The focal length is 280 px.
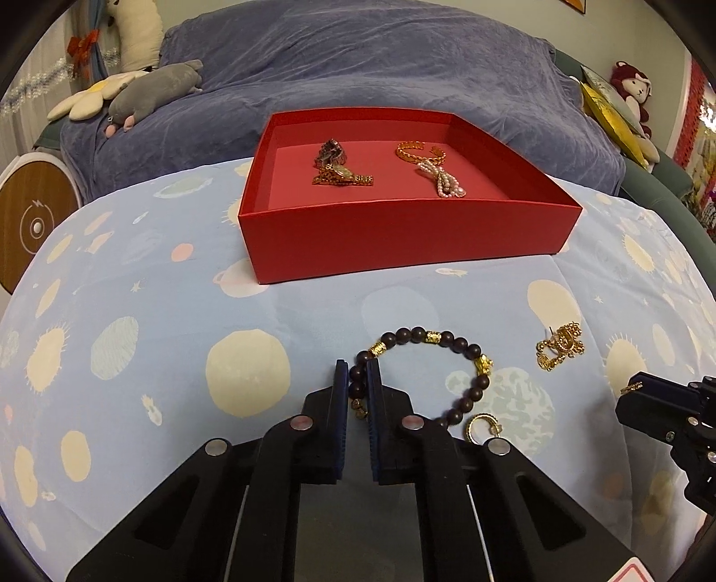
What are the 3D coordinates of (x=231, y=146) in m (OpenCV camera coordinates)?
(-0.354, -0.426, 0.622)

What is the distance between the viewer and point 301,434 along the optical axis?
0.235 feet

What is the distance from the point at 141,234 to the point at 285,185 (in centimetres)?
14.6

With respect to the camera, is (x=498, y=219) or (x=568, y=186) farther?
(x=568, y=186)

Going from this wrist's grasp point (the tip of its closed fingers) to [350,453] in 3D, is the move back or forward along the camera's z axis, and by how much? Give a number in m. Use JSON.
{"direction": "back", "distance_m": 0.028}

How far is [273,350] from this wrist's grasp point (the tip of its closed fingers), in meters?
0.044

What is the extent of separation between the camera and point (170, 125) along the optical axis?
54.8 cm

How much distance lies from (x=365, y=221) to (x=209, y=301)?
0.335 feet

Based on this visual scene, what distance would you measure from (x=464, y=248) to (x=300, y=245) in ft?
0.333

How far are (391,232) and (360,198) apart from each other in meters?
0.093

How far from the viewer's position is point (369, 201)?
12.8 centimetres

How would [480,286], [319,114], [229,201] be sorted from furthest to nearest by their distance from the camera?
[319,114] > [229,201] > [480,286]

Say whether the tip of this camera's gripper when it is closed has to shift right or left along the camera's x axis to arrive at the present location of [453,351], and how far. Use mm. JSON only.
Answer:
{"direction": "right", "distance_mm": 48}

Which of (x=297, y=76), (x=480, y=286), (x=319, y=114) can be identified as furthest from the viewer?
(x=297, y=76)

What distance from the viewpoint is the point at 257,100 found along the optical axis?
58.3 centimetres

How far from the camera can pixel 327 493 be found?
9.2 centimetres

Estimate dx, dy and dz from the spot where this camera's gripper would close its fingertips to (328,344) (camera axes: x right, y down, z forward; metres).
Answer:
(-0.015, -0.013, 0.005)

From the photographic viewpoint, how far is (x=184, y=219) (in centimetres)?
20.3

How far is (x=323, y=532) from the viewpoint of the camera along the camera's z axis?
0.080 meters

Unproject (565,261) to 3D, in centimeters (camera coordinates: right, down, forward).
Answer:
(17.7, -3.4, 18.9)

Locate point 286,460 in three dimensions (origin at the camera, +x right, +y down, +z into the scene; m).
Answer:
(-0.019, 0.041, 0.061)

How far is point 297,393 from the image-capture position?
119mm

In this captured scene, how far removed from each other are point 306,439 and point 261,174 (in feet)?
0.612

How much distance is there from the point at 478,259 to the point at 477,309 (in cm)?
4.5

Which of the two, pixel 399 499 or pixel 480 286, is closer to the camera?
pixel 399 499

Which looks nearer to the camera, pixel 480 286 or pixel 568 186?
pixel 480 286

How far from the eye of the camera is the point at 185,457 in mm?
93
